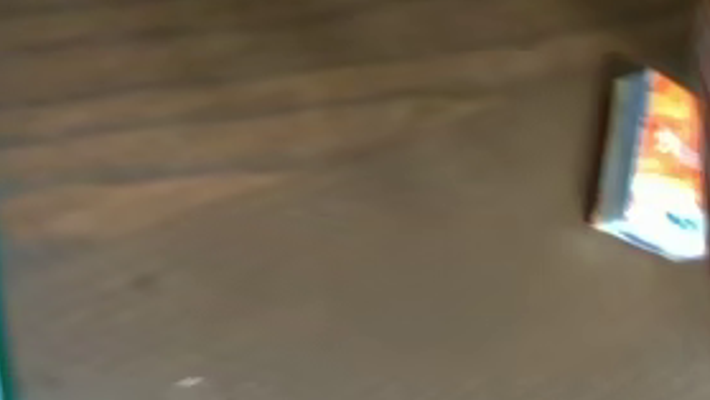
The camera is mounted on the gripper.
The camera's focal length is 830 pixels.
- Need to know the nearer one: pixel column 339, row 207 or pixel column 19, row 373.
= pixel column 19, row 373
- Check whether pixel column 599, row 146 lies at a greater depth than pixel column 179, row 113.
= Yes.
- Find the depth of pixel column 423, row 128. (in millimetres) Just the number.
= 331
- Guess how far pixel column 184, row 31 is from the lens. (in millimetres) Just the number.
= 298
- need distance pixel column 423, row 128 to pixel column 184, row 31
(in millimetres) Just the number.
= 95
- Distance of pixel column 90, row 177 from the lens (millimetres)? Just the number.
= 279
